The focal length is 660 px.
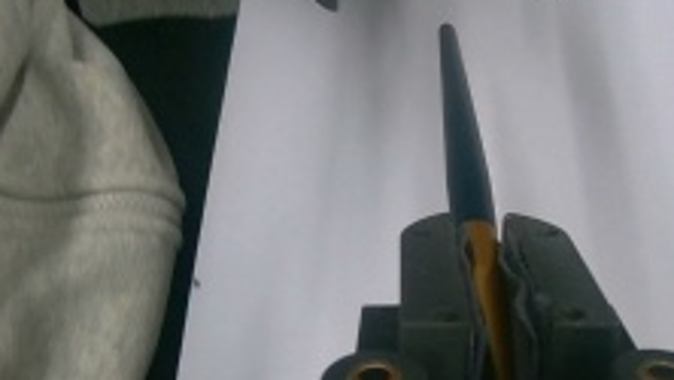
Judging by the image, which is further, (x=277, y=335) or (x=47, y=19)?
(x=47, y=19)

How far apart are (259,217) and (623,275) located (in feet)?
0.457

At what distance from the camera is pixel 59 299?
0.895 ft

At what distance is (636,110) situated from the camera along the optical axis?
0.267 m

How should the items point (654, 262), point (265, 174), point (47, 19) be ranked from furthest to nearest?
1. point (47, 19)
2. point (265, 174)
3. point (654, 262)

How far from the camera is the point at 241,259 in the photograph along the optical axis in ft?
0.821

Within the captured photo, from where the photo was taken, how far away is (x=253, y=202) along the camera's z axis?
0.262 meters

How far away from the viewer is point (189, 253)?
322 mm

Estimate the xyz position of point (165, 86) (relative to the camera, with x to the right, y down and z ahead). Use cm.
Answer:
(-10.0, -6.1, 41.0)

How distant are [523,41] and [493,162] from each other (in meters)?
0.066

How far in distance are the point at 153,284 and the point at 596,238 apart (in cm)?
18.2

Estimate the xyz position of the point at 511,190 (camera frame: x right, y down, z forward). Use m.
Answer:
(0.069, 0.000, 0.254)

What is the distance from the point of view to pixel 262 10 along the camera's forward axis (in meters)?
0.312

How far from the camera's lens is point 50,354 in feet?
0.876

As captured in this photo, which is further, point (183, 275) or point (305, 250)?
point (183, 275)

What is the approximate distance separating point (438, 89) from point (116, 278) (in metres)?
0.154

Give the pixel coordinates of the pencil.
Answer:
[462, 135]

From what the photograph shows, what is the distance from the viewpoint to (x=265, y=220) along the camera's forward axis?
0.257 m
